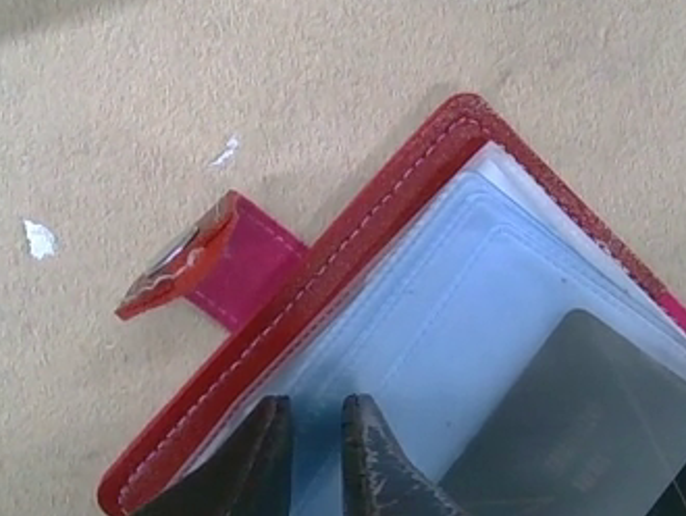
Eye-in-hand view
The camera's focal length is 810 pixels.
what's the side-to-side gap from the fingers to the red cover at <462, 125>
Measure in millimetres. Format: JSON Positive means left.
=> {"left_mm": -28}
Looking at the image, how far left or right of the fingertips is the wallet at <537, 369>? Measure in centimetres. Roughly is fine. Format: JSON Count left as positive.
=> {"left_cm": -4}
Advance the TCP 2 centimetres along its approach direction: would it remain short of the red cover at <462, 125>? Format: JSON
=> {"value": true}
